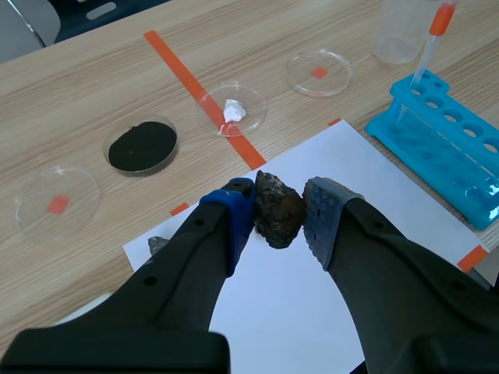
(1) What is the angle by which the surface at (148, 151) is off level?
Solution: ~3 degrees
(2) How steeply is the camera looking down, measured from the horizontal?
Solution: ~59 degrees
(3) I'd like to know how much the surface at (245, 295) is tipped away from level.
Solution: ~1 degree
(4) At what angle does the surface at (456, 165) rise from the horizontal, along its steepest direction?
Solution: ~5 degrees
